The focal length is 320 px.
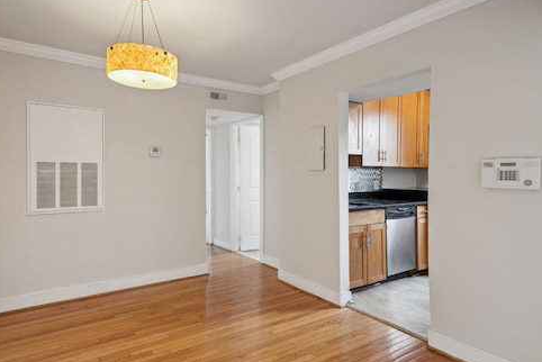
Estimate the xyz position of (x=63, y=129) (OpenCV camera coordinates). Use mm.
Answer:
(-2167, -535, 3147)

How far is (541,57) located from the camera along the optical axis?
6.85ft

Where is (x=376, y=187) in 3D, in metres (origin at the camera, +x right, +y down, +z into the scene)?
(1.61, 0.09, 5.21)

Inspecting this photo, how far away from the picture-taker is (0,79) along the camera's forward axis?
282 cm

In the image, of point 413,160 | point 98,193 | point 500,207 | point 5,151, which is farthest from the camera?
point 413,160

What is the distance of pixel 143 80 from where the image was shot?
2182 millimetres

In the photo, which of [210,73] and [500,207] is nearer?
[500,207]

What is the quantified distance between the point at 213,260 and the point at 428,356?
127 inches

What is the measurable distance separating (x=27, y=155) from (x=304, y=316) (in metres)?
3.11

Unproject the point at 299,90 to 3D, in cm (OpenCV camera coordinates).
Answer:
(32, -106, 380)

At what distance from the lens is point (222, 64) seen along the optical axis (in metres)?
3.65

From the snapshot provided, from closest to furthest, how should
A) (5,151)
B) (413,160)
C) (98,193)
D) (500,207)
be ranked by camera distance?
(500,207) < (5,151) < (98,193) < (413,160)

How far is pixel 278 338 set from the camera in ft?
8.77

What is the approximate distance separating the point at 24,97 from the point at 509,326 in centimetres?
439

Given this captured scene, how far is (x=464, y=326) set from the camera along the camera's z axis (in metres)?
2.46

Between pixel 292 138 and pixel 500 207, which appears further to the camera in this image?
pixel 292 138

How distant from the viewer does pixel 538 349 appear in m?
2.14

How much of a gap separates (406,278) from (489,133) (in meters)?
2.61

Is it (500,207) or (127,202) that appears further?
(127,202)

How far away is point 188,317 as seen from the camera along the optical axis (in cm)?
298

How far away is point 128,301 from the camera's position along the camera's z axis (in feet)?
10.8

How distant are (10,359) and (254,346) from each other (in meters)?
1.79

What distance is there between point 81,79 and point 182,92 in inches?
45.7
